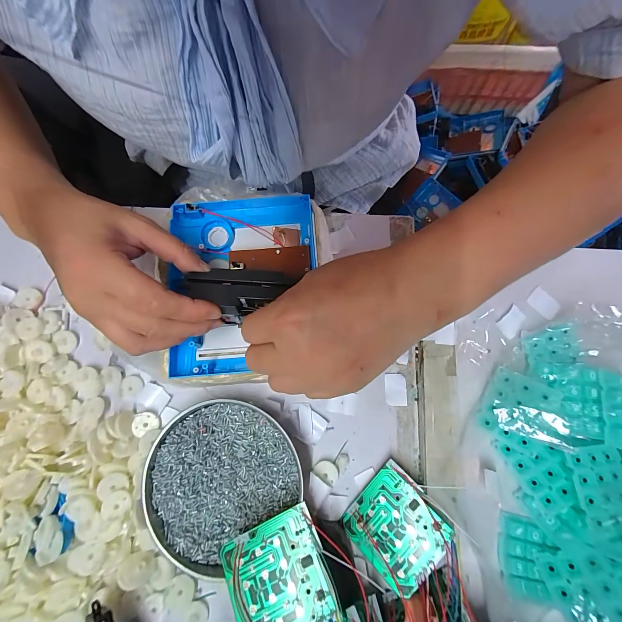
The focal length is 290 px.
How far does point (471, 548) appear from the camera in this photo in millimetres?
248

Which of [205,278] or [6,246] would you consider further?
[6,246]

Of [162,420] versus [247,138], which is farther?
[162,420]

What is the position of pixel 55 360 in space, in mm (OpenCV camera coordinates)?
(-247, 48, 285)

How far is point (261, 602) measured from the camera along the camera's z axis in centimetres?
21.2

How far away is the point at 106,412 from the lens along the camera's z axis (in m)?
0.285

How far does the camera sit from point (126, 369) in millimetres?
292

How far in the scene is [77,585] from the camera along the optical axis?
0.242 metres

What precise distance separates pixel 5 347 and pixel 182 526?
0.802 ft

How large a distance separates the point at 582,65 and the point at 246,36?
0.675 ft

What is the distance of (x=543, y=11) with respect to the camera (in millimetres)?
153

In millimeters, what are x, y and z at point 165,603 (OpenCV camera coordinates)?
(-122, 244, 246)

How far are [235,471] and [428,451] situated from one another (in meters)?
0.174

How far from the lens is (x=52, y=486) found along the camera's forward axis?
251 mm

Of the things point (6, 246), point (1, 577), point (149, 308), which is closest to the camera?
point (149, 308)

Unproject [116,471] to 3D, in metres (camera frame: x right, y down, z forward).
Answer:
(-0.170, 0.140, 0.258)

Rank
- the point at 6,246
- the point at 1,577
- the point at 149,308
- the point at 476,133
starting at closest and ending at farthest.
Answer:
the point at 149,308, the point at 1,577, the point at 6,246, the point at 476,133

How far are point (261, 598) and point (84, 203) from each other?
0.306m

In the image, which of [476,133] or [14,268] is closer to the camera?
[14,268]

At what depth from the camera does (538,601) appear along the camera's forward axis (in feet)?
0.745

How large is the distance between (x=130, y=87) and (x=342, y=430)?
0.999 ft

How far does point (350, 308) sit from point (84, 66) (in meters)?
0.215

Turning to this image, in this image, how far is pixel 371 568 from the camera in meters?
0.248
